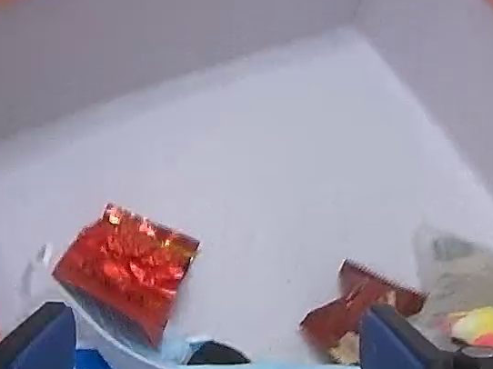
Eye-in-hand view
Planning a pinch grasp: is the small red packet near <131, 263> narrower than the 12 centimetres finger gap?
Yes.
Find the distance between the small red packet near <131, 263> and the camera. Give it in centimeters. Say it as you would aloud.
Thirty-two centimetres.
